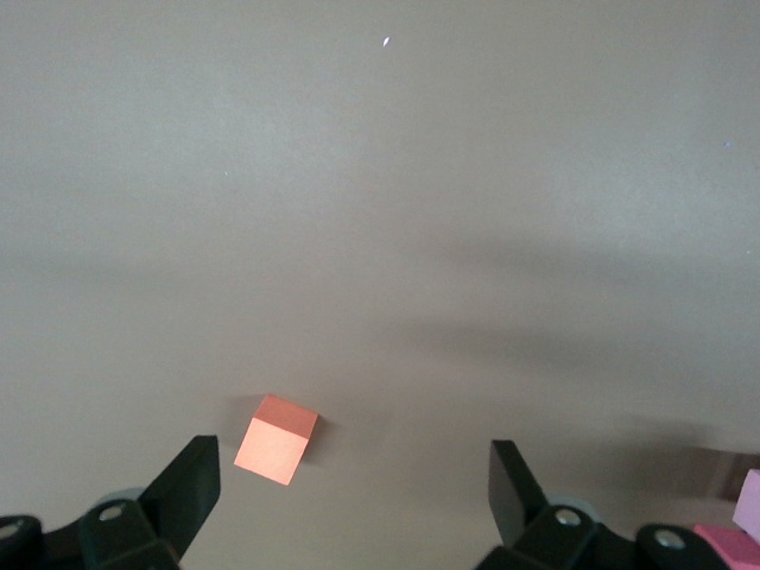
<question>Suppose the pink block at [738, 549] gets bumped rightward in the photo. Does that move it toward the centre? Format: JSON</question>
<answer>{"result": "no"}</answer>
<question>Splitting the picture with one vertical line so the pink block at [738, 549] and the orange block at [280, 428] land on different sides, which side gets the orange block at [280, 428]: left or right? Format: JSON</question>
<answer>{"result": "left"}</answer>
<question>If the screen darkens row by row starting at the top, which of the pink block at [738, 549] or the orange block at [280, 428] goes dark first? Format: JSON</question>
<answer>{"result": "the orange block"}</answer>
